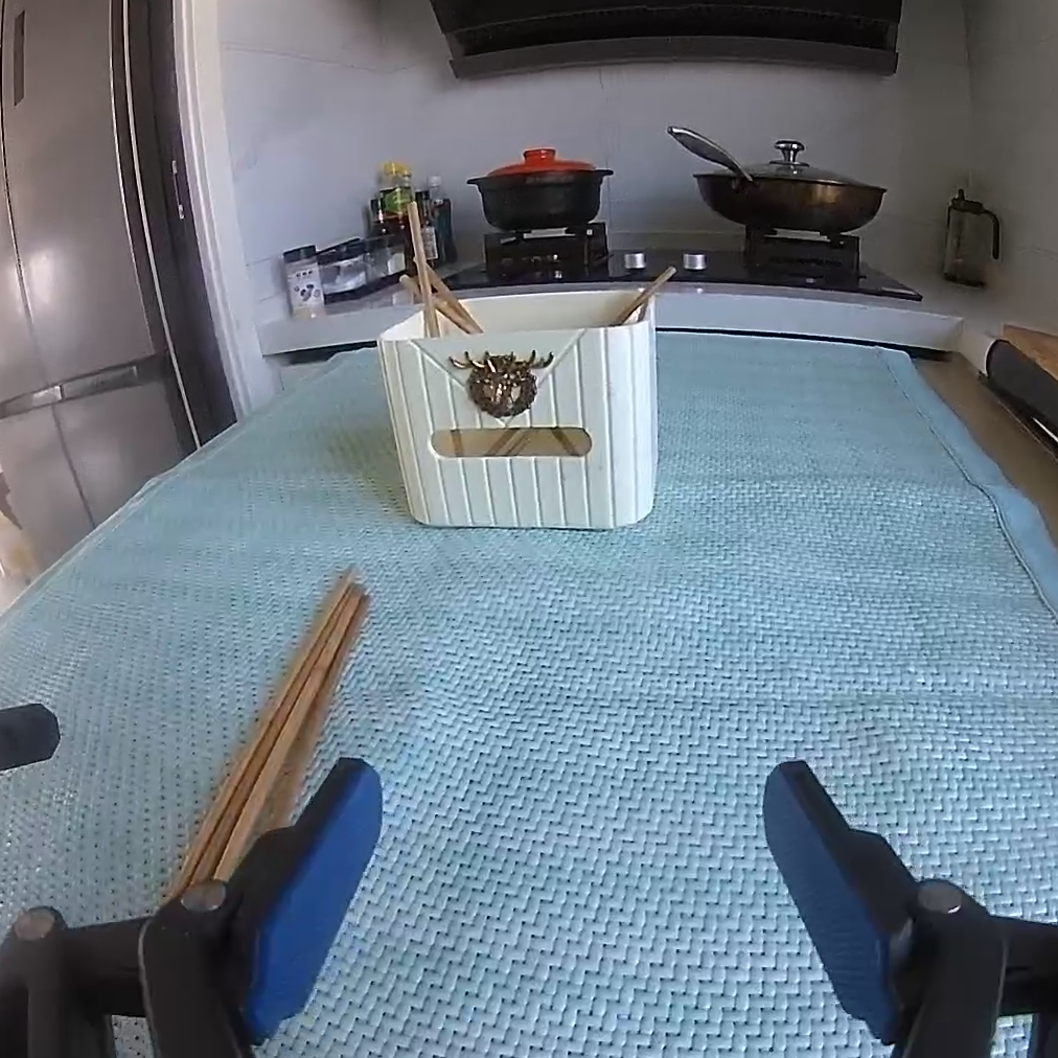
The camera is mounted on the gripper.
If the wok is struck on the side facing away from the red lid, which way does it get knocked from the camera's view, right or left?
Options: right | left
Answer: left
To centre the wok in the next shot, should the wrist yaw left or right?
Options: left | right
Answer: right
